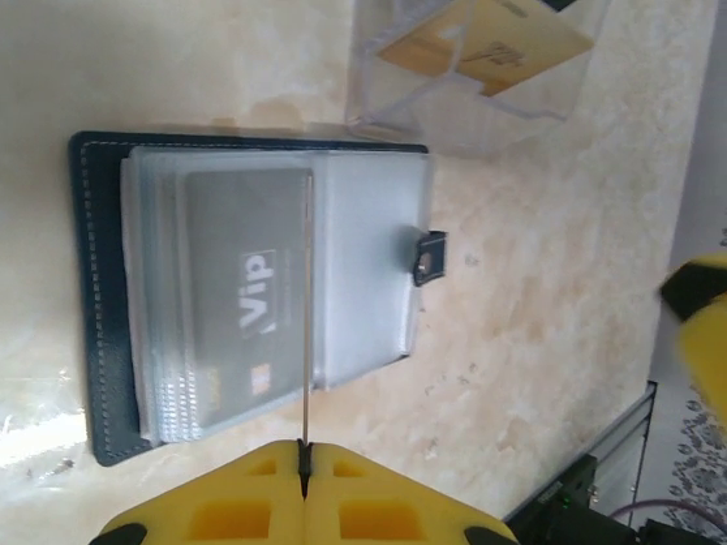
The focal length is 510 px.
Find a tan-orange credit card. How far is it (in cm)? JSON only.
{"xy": [516, 38], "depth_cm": 20.8}
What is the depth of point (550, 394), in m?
0.417
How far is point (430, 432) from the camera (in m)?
0.302
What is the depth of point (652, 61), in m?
0.433
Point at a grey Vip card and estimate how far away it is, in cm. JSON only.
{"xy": [245, 214], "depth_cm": 17.0}
